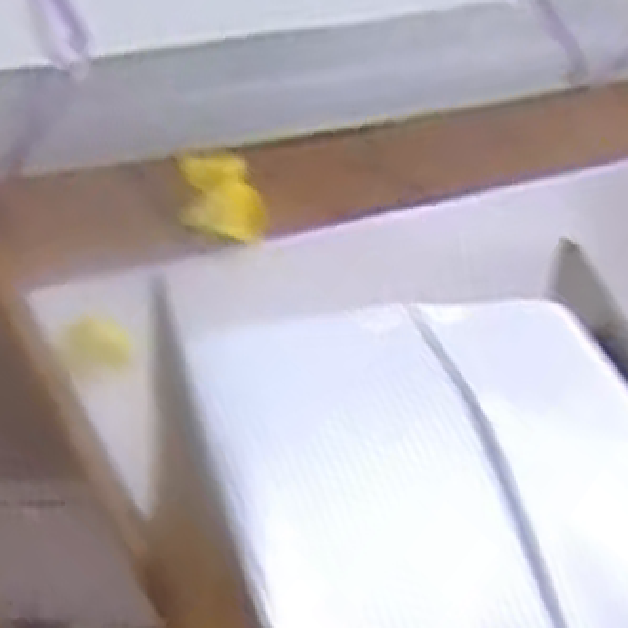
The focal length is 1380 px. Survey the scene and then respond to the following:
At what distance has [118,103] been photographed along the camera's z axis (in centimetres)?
86.9

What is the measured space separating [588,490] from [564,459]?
1.5cm

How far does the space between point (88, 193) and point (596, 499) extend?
0.510 meters

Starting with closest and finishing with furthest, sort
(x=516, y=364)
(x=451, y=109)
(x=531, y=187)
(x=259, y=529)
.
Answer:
1. (x=259, y=529)
2. (x=516, y=364)
3. (x=531, y=187)
4. (x=451, y=109)

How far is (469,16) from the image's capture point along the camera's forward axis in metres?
0.922

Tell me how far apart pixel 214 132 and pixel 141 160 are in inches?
2.07

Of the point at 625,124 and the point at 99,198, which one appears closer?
the point at 99,198

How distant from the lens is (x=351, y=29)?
35.74 inches

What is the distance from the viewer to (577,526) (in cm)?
46.4

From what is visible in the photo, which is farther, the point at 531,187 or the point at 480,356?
the point at 531,187

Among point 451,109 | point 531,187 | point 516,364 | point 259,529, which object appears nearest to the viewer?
point 259,529

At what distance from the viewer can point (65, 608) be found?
1.297 metres

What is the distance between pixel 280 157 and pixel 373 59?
0.089 metres

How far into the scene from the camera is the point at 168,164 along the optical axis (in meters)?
0.908

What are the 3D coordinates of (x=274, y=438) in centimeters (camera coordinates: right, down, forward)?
(-1.3, 4.2, 46.2)

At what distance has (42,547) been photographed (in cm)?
126.2

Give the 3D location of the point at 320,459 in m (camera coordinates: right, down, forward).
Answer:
(0.002, 0.048, 0.455)

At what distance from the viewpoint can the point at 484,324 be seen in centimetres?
54.6

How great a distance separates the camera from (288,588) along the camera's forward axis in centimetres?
42.3

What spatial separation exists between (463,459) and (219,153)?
19.83 inches

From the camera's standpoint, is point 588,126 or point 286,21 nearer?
point 286,21

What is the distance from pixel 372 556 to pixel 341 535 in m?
0.012

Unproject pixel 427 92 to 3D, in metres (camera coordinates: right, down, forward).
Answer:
(0.078, -0.153, 0.969)
